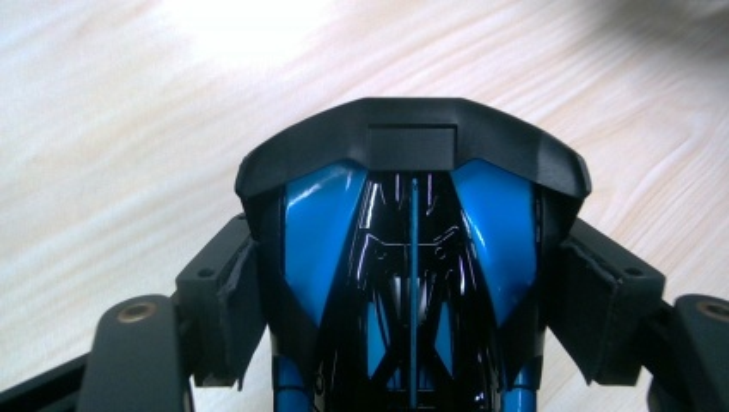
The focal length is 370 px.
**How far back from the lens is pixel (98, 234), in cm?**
17.0 cm

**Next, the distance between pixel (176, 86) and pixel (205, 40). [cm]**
3.5 cm

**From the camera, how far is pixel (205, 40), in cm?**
21.5 cm

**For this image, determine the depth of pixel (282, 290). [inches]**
3.0 in

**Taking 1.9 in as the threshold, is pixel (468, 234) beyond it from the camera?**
yes

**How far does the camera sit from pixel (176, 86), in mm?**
202 mm

